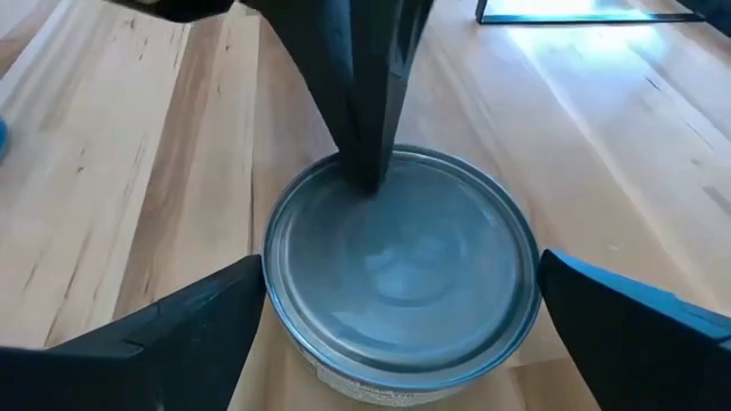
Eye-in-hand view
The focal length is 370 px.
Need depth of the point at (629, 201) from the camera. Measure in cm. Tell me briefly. The range from the camera to the point at (629, 201) is 16.3 cm.
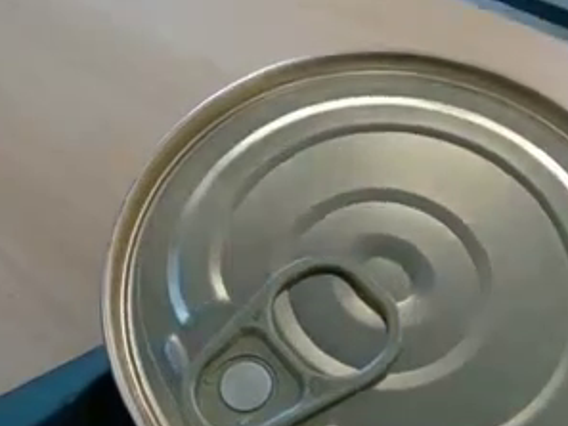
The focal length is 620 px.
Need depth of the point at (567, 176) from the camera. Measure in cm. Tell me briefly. The range from the camera to the point at (567, 176) is 9.1 cm.
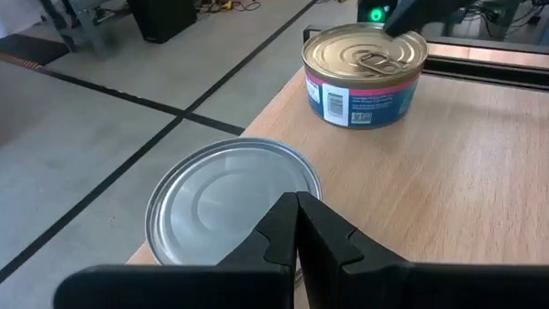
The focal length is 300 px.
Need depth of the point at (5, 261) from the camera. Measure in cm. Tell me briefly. The range from the camera to the point at (5, 261) is 139.5 cm.
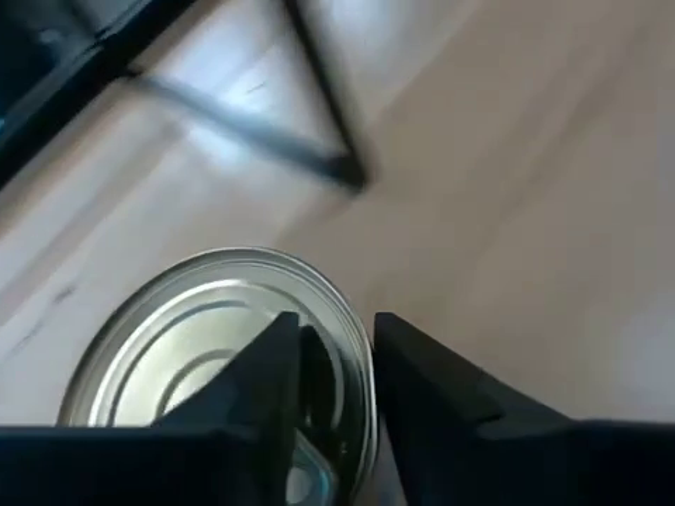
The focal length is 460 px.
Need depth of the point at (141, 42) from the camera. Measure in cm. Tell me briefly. The range from the camera to the point at (141, 42) is 26.2 cm.
